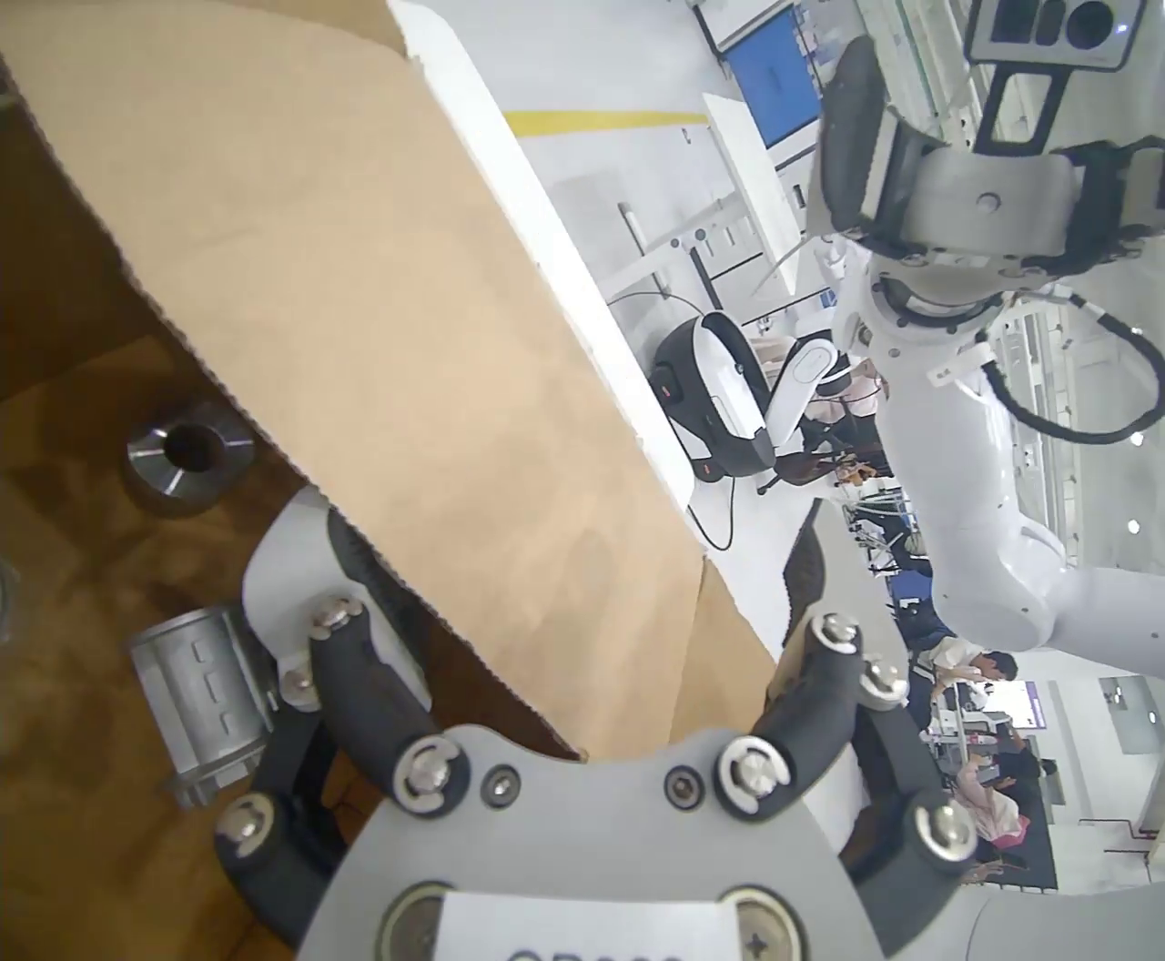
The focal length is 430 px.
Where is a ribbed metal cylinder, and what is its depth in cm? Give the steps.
Location: (206, 695)
Endpoints: (185, 613), (241, 779)
Apparent size = sqrt((241 - 185)^2 + (779 - 613)^2) = 175 px
Physical size ≈ 6.1 cm
Distance = focal length * physical size / apparent size = 430 * 6.1 / 175 = 15.0 cm
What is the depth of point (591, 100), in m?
2.120
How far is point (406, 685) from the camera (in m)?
0.073
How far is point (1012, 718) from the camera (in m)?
3.226
